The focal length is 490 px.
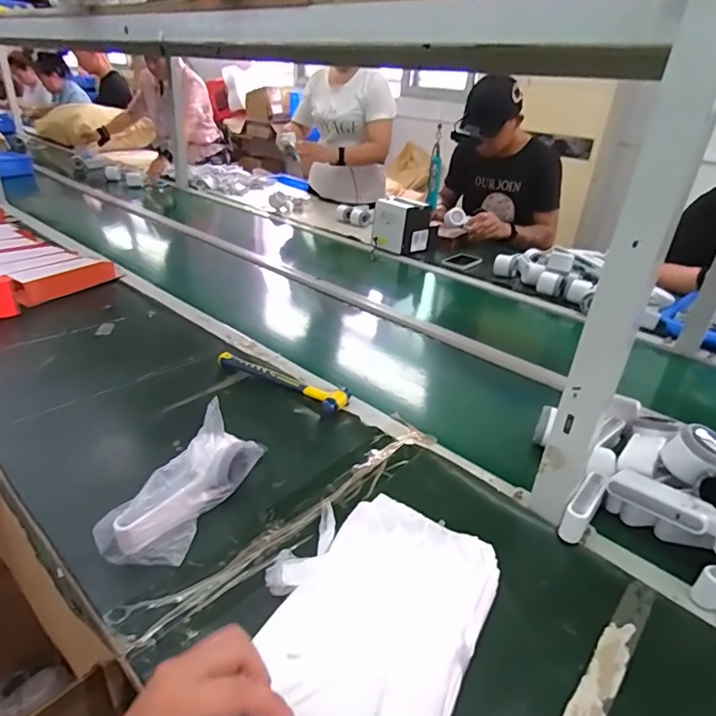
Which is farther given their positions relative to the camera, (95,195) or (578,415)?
(95,195)

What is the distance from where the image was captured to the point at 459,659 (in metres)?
0.408

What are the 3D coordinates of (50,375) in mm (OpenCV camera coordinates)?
(-489, 27, 785)

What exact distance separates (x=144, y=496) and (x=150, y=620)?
12.2 cm

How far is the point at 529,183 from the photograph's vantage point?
5.701 feet

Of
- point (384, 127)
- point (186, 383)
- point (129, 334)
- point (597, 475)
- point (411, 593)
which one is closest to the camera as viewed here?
point (411, 593)

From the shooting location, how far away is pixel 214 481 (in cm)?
55.3

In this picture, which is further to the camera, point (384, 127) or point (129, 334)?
point (384, 127)

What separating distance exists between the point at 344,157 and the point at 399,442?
4.935 ft

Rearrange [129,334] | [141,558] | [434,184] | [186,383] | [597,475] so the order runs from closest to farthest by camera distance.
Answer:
[141,558]
[597,475]
[186,383]
[129,334]
[434,184]

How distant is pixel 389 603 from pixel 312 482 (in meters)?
0.210

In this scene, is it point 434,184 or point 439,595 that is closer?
point 439,595

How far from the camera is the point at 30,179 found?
6.637ft

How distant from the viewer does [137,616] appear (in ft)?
1.479

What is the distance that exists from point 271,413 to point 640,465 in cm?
49.8

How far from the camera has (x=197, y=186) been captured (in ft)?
6.779

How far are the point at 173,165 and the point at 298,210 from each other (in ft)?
2.281

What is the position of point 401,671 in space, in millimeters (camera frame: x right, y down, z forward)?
(34, 245, 385)

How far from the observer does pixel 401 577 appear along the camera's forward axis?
456 millimetres

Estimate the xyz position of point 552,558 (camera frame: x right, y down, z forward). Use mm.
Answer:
(211, 218, 536)

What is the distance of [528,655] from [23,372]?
2.618 feet

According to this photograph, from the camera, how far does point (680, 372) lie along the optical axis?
1.052 m

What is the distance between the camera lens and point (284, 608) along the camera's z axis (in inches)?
16.30
